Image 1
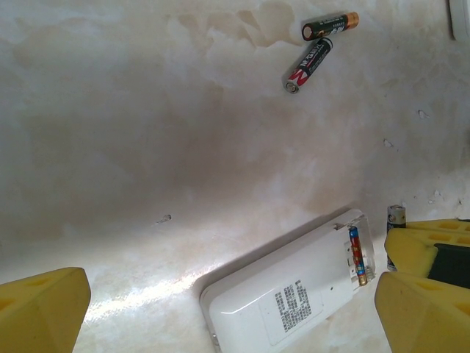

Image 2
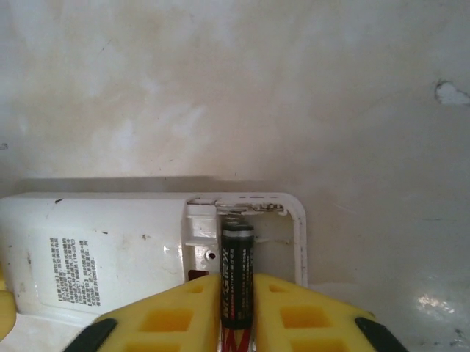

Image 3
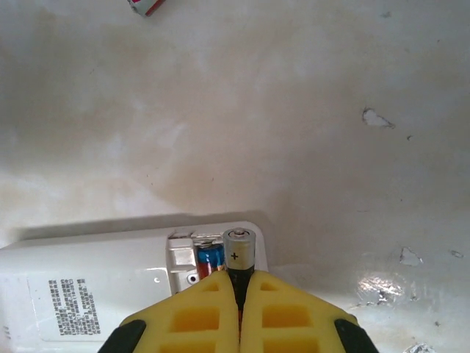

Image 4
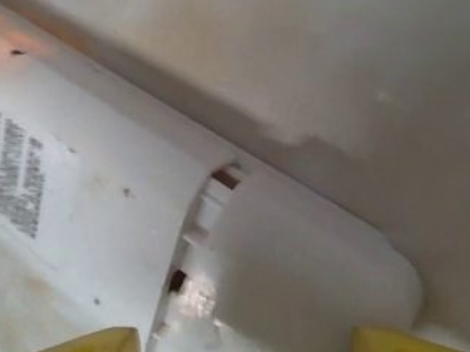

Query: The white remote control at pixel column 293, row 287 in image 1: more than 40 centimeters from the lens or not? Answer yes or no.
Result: No
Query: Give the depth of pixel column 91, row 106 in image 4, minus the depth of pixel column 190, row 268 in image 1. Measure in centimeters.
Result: -4.2
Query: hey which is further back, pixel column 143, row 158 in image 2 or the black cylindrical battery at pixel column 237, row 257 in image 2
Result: pixel column 143, row 158 in image 2
